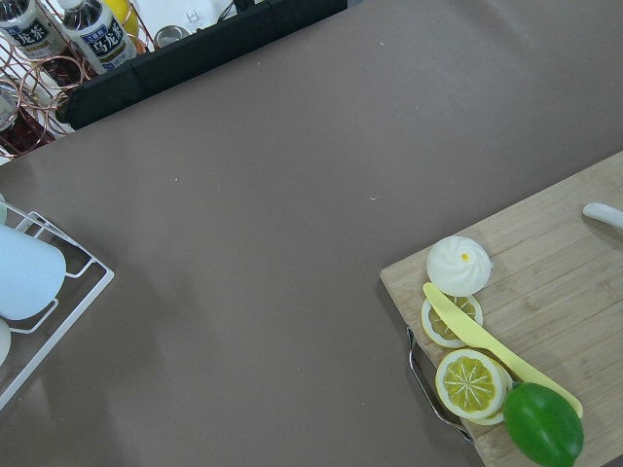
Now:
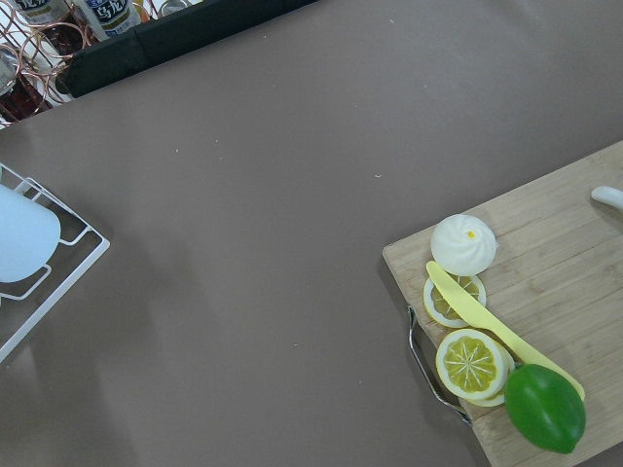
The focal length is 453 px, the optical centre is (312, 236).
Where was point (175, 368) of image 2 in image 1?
[182, 395]
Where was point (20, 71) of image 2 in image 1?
[21, 104]
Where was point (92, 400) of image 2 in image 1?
[103, 429]
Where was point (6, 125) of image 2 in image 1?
[10, 157]
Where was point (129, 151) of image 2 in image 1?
[130, 181]
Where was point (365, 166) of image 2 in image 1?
[361, 189]
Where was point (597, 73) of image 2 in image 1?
[585, 88]
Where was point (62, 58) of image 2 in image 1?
[61, 89]
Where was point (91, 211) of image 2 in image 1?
[95, 243]
